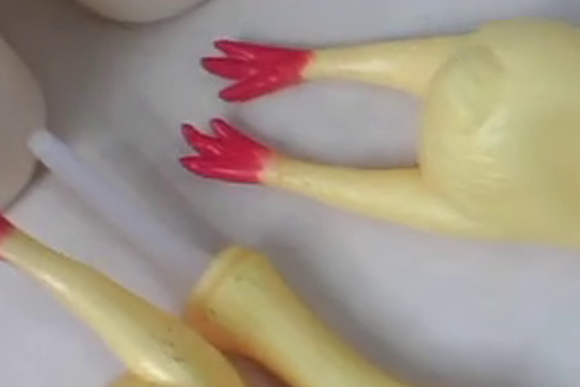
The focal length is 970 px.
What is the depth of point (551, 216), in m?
0.347
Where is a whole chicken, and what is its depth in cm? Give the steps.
Position in the image: (567, 135)
Edge pixels: (480, 238), (502, 20)
Span in the image = sqrt((502 - 480)^2 + (238 - 20)^2) = 219 px
Actual span: about 8.0 cm
Depth = focal length * actual span / span in the image = 970 * 8.0 / 219 = 35.4 cm
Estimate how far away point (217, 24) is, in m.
0.441
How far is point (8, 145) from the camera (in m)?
0.390
